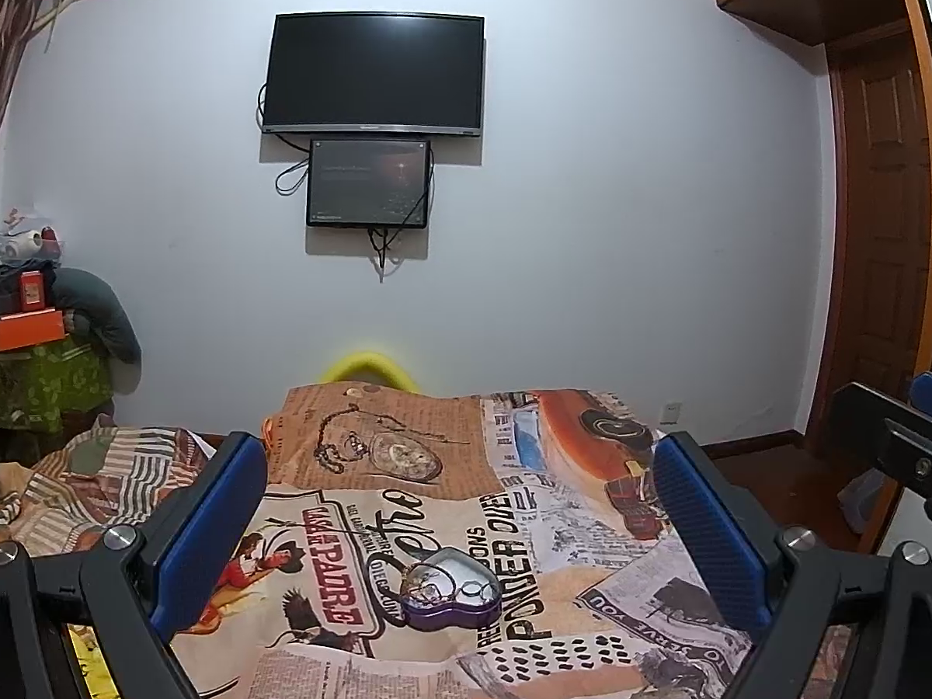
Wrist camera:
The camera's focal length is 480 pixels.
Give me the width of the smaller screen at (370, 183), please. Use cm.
41

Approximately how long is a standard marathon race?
A standard marathon is approximately 42.2 kilometres long.

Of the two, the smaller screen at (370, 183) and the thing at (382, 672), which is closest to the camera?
thing at (382, 672)

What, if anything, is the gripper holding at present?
The gripper is not holding anything, as its jaws are open and empty.

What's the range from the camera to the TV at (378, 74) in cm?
144

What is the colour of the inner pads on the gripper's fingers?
Blue

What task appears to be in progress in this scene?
Handling a container of jewellery

